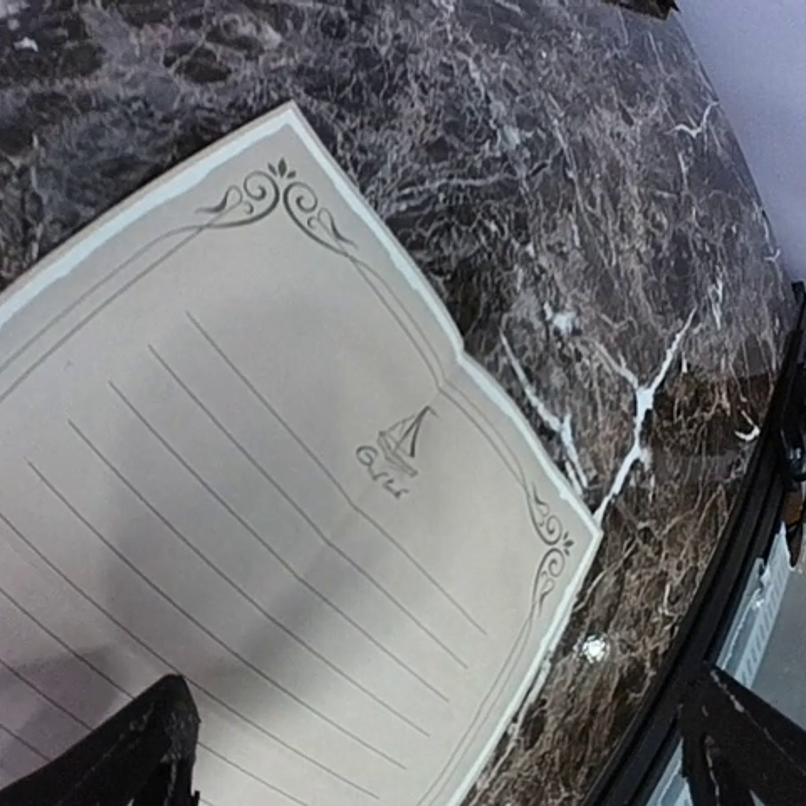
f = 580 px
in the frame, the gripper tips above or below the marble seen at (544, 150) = below
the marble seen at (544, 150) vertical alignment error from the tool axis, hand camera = up: 4 in
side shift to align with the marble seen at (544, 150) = right: 2 in
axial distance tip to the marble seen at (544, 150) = 8 in
